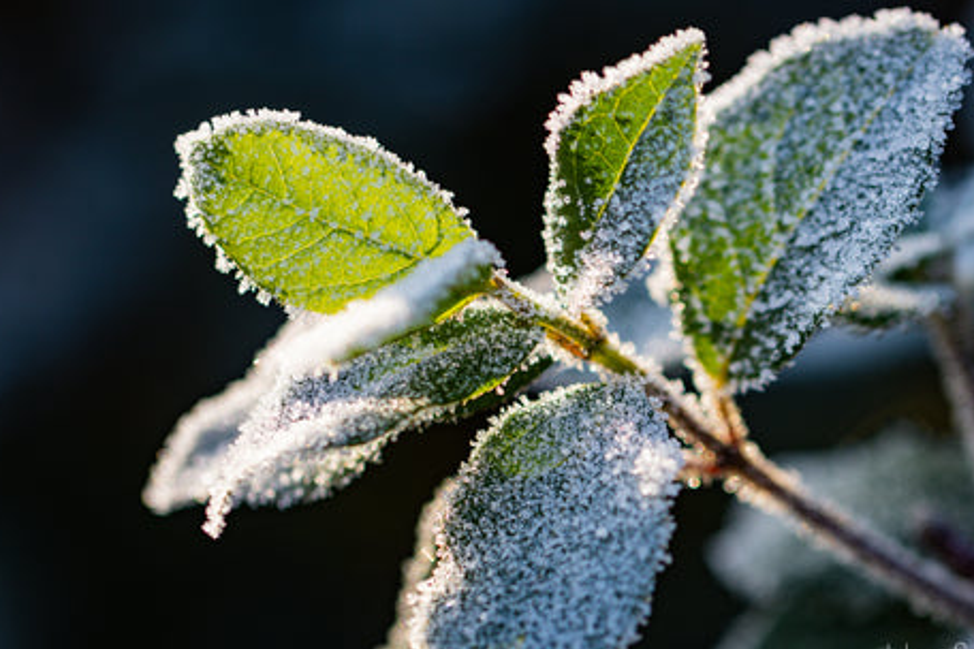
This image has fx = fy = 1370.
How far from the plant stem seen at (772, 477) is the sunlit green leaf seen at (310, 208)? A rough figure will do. Straight-line distance, the sunlit green leaf seen at (310, 208) to the plant stem seen at (772, 477): 4 centimeters.
